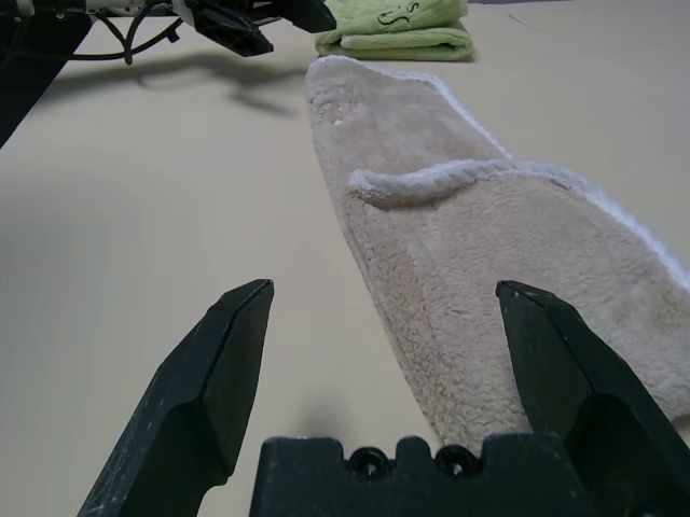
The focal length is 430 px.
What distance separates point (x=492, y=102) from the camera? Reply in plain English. About 38.7 cm from the camera.
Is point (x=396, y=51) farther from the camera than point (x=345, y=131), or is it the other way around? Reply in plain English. That's point (x=396, y=51).
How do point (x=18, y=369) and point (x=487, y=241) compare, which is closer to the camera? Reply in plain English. Pretty sure it's point (x=18, y=369).
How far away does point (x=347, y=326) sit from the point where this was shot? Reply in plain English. Approximately 18.4 cm.
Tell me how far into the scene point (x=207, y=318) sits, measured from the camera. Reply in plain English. That's 9.7 cm.
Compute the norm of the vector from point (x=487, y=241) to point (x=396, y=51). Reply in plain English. 34.9 cm or so.
